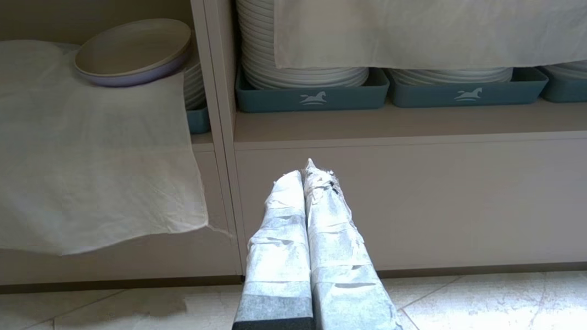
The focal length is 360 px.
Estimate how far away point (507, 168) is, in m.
0.59
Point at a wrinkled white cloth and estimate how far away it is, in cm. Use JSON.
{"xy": [48, 159], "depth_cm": 54.5}
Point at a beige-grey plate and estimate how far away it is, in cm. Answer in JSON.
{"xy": [132, 50], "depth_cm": 60.4}
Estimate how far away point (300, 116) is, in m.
0.59
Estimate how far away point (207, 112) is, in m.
0.55
